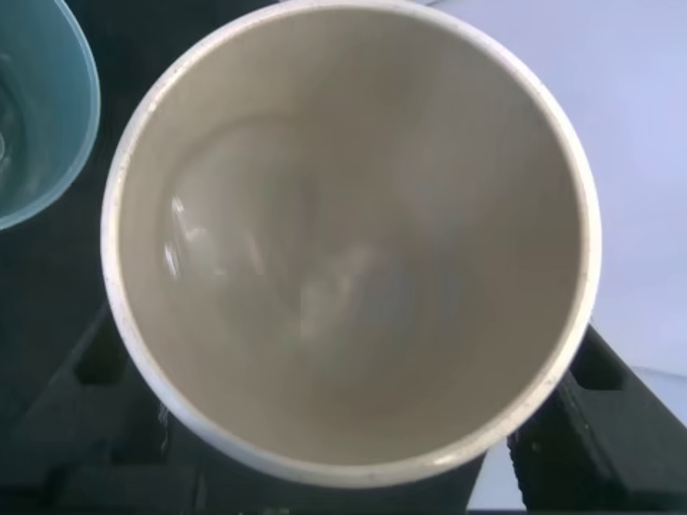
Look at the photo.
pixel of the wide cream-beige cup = 352,235
